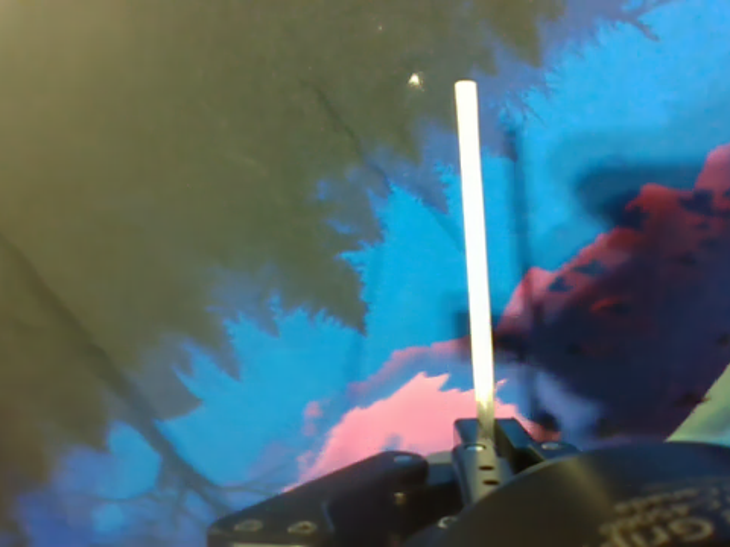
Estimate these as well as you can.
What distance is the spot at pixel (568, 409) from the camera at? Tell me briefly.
The spot at pixel (568, 409) lies at roughly 16.3 in from the camera.
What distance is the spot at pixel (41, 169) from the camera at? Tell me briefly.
The spot at pixel (41, 169) lies at roughly 16.8 in from the camera.
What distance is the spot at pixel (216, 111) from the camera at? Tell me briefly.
The spot at pixel (216, 111) lies at roughly 15.9 in from the camera.
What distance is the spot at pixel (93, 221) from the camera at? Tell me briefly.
The spot at pixel (93, 221) lies at roughly 16.9 in from the camera.
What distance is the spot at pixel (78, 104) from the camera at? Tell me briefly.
The spot at pixel (78, 104) lies at roughly 16.3 in from the camera.
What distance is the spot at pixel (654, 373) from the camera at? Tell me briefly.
The spot at pixel (654, 373) lies at roughly 15.9 in from the camera.
